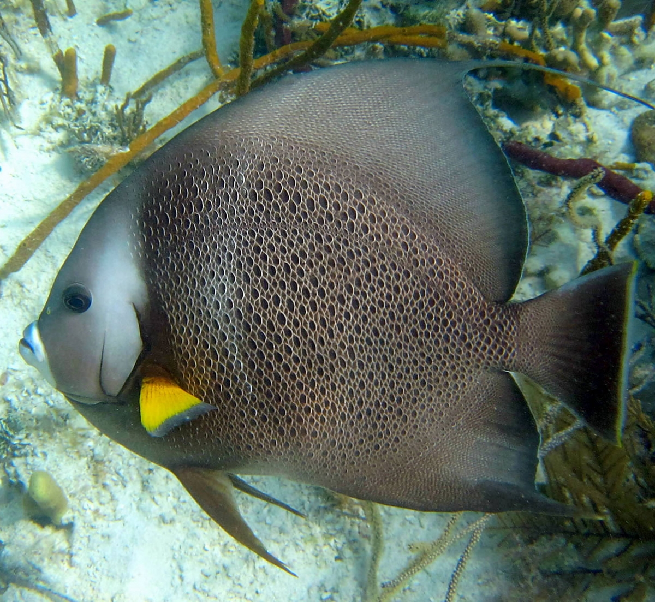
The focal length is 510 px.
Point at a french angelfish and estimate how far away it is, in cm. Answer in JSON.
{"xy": [331, 302], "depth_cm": 27.8}
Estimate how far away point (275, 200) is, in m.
0.279
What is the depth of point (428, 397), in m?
0.292
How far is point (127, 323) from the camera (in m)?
0.283
